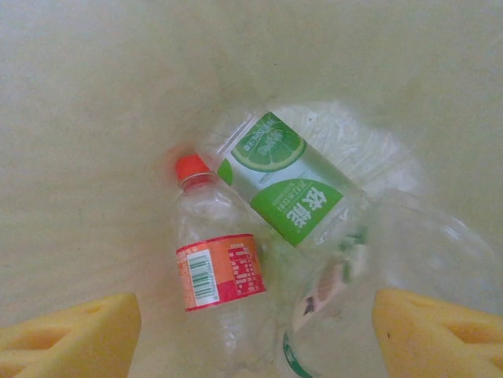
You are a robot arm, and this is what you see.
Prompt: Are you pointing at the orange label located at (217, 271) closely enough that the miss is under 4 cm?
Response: Nope

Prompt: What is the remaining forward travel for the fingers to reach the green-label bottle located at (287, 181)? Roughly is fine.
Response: 11 cm

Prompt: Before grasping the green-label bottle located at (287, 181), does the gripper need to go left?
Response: Nope

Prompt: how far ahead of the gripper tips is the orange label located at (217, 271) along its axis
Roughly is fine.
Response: 9 cm

